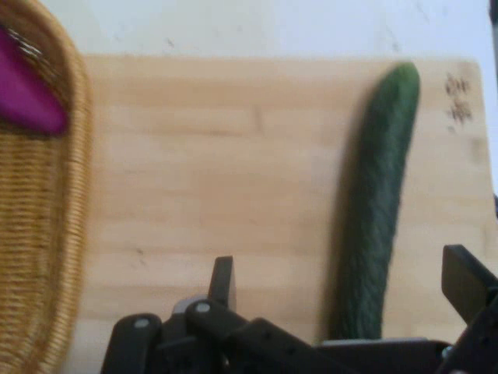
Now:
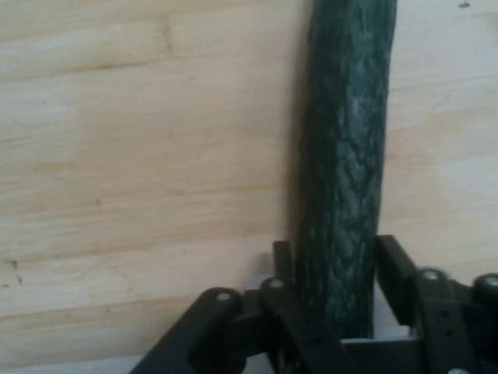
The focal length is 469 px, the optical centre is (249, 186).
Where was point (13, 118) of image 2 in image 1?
[159, 159]
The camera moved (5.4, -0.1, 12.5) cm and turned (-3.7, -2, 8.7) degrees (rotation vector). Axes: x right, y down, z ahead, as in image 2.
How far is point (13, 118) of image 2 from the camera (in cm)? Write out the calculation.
Match in image 1: (159, 159)
Lens distortion: small
With the camera's turn undone = (159, 159) rotated by (3.7, 2, -8.7) degrees = (170, 142)
Shift in x = 170 - 13 = 157 px
Pixels from centre = 170 - 249 = -79 px
Depth = (focal length · move right - pixels from centre · move ahead) / shift = (469 · 5.4 - (-79) · 12.5) / 157 = (2532.6 - (-987.5)) / 157 = 3520.1 / 157 = 22.4 cm
